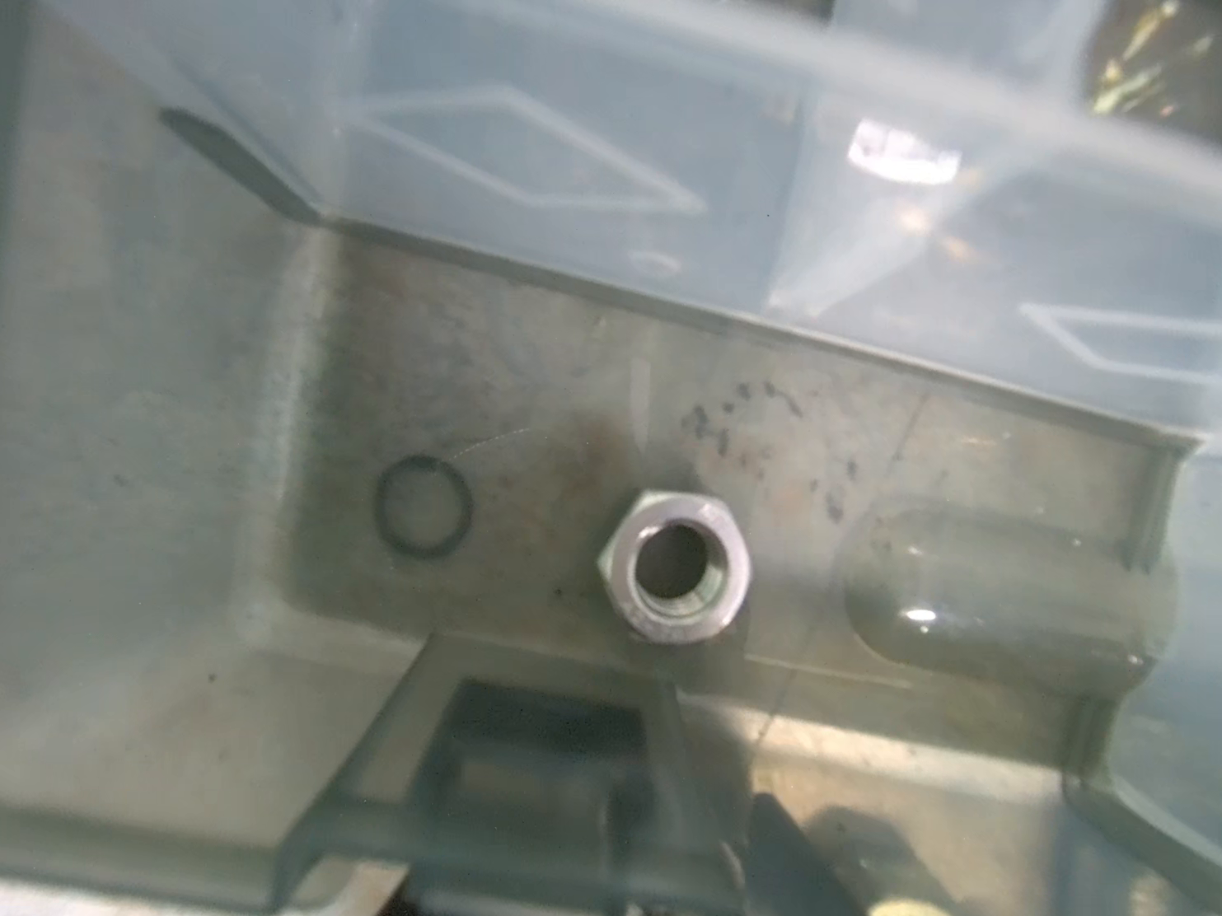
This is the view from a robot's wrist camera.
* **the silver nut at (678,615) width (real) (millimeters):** 22
